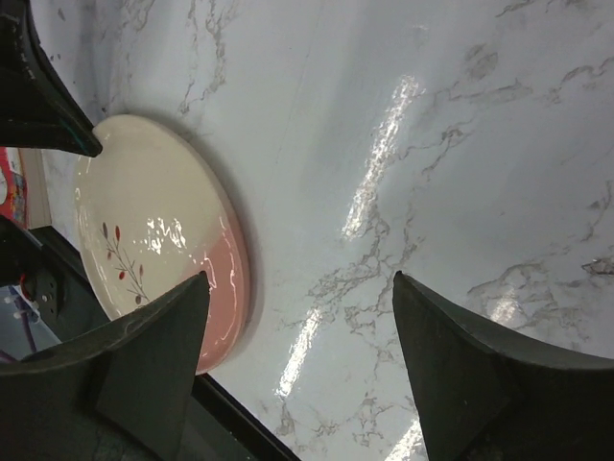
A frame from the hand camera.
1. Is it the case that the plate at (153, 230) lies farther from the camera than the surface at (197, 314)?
Yep.
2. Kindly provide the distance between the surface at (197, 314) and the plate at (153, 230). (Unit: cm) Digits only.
19.1
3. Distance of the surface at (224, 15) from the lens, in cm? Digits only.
21.5
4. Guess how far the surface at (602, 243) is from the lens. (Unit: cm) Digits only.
14.5
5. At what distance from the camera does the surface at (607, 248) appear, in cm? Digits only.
14.5
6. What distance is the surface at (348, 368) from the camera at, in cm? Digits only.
23.1
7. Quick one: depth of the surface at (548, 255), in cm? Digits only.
15.6
